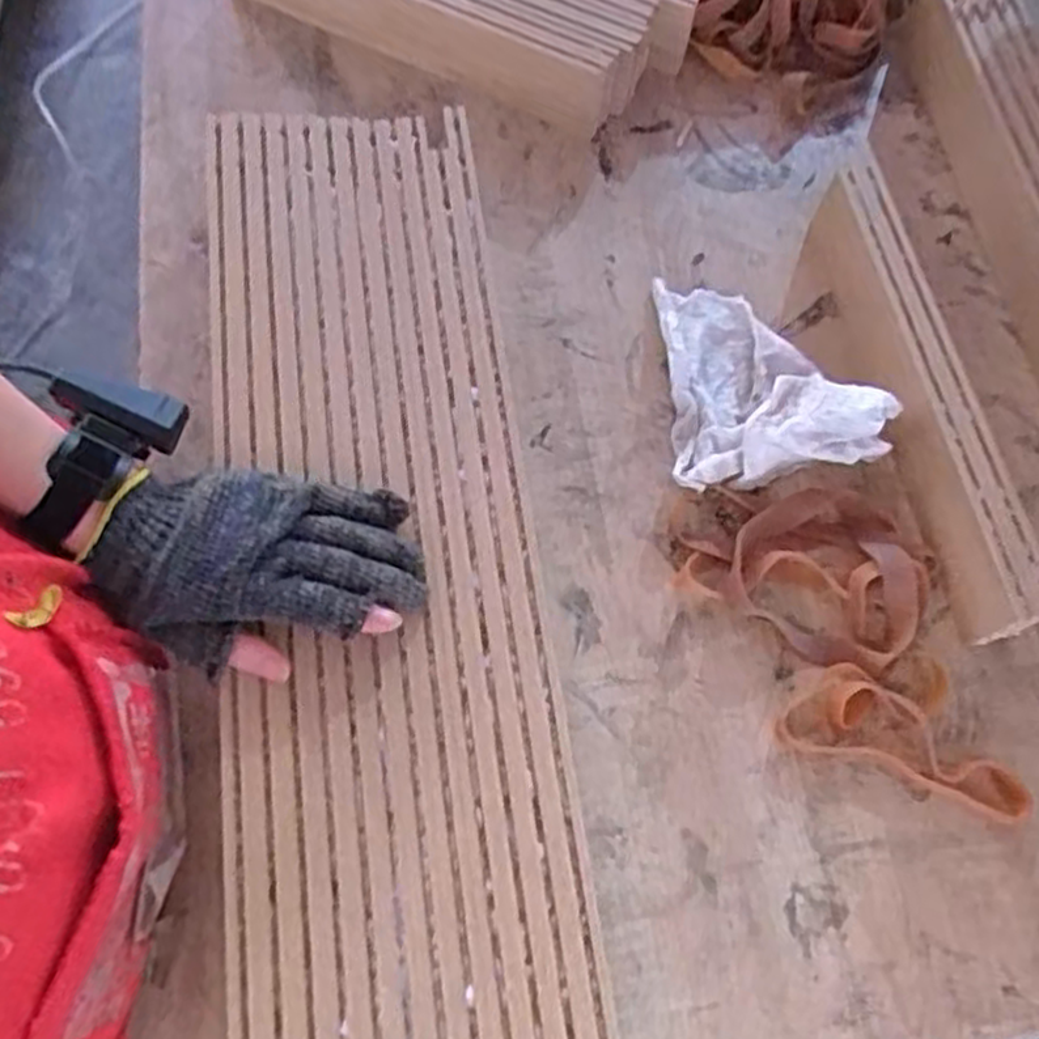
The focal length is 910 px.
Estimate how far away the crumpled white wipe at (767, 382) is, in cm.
64.4
